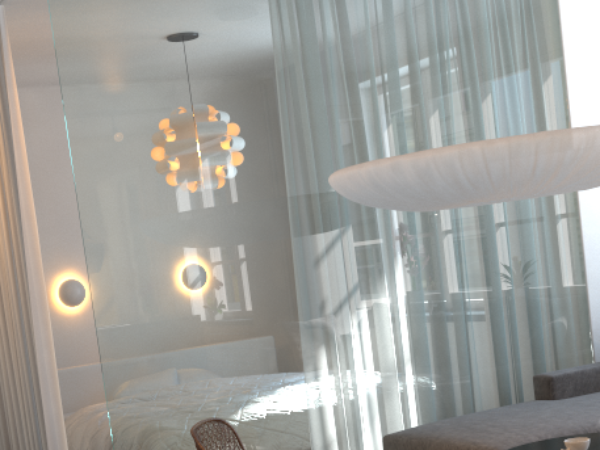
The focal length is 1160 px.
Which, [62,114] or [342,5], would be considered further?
[62,114]

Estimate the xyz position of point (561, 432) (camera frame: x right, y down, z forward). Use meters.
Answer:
(1.14, 0.90, 5.03)

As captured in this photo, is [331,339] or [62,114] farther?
[62,114]

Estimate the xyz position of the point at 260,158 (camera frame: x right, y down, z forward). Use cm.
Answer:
(-19, -32, 570)

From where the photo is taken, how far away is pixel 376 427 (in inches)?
231

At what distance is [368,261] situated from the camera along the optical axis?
19.4 ft

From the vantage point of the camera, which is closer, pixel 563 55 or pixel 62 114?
pixel 563 55

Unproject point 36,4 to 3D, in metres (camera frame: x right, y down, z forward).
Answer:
(-1.37, -1.13, 6.19)

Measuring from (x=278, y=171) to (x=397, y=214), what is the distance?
70 cm

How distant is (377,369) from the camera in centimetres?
590

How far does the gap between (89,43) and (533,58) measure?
250cm

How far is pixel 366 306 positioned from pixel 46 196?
11.4ft

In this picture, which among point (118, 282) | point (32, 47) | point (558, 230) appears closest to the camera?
point (118, 282)

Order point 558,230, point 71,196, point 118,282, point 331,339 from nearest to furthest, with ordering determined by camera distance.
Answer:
point 118,282 → point 331,339 → point 558,230 → point 71,196

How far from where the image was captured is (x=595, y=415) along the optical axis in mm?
5269

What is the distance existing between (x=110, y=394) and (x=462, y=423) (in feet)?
5.50

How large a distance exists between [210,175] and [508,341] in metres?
1.92

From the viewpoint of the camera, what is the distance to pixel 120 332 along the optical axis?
529cm

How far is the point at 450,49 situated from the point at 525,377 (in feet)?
5.89

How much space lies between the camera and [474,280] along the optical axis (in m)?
6.23

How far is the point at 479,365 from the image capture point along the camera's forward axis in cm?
620

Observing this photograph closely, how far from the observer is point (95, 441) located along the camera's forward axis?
261 inches

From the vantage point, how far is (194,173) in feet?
18.1
